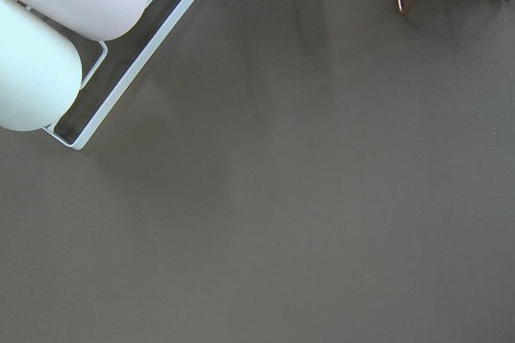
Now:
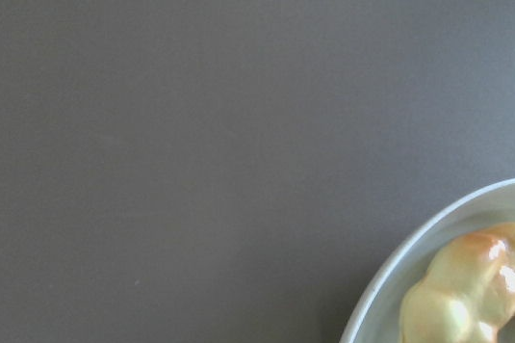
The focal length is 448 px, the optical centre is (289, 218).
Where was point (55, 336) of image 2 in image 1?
[504, 337]
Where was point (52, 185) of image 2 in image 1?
[506, 272]
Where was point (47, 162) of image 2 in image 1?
[505, 262]
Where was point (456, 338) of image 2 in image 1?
out of view
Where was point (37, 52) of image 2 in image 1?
[503, 215]
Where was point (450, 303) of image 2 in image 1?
out of view
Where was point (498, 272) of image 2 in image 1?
out of view
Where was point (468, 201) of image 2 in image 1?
out of view
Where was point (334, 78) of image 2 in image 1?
out of view
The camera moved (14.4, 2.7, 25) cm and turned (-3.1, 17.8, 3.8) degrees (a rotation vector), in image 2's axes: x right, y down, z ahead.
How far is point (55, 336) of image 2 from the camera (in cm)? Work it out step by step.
Match in image 1: (504, 337)
Lens distortion: small
With the camera's turn undone = (504, 337) rotated by (3.1, -17.8, -3.8) degrees = (355, 293)
Shift in x = 355 - 55 = 300 px
Pixels from centre = 355 - 289 = 66 px
Depth = (focal length · move right - pixels from centre · move ahead) / shift = (448 · 14.4 - 66 · 25) / 300 = (6451.2 - 1650) / 300 = 4801.2 / 300 = 16.0 cm
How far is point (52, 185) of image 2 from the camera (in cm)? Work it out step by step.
Match in image 1: (506, 272)
Lens distortion: small
With the camera's turn undone = (506, 272) rotated by (3.1, -17.8, -3.8) degrees = (354, 235)
Shift in x = 354 - 52 = 302 px
Pixels from centre = 354 - 289 = 65 px
Depth = (focal length · move right - pixels from centre · move ahead) / shift = (448 · 14.4 - 65 · 25) / 302 = (6451.2 - 1625) / 302 = 4826.2 / 302 = 16.0 cm
